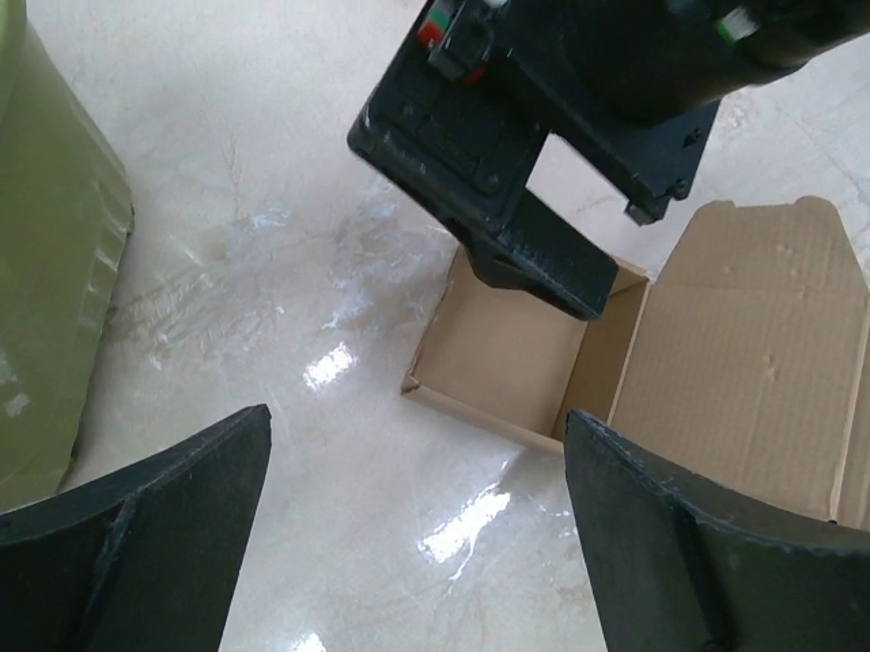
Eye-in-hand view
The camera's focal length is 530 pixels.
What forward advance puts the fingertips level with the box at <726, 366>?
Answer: roughly 7.4 cm
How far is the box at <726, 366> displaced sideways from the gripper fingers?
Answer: right: 14.5 cm
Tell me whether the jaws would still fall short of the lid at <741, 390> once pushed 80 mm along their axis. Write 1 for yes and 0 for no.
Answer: 0
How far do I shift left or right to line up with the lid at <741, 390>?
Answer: right: 14.7 cm
